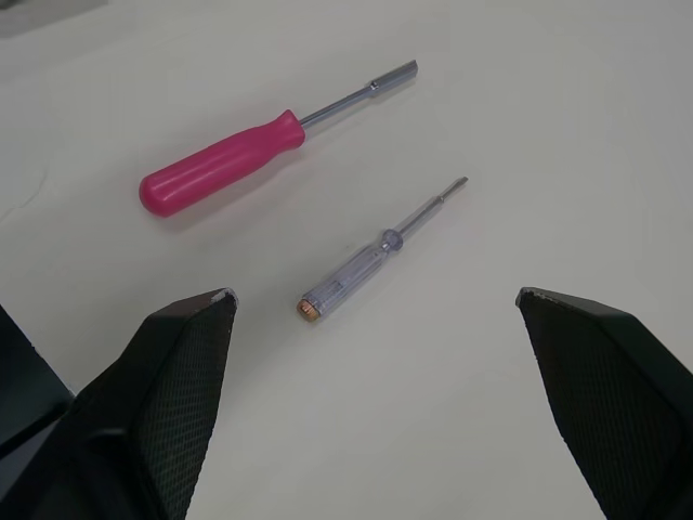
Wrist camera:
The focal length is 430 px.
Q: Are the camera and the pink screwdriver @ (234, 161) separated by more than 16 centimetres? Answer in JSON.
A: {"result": true}
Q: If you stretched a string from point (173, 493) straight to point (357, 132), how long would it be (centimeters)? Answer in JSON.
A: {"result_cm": 23.1}
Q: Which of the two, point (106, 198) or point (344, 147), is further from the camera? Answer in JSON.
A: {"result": "point (344, 147)"}
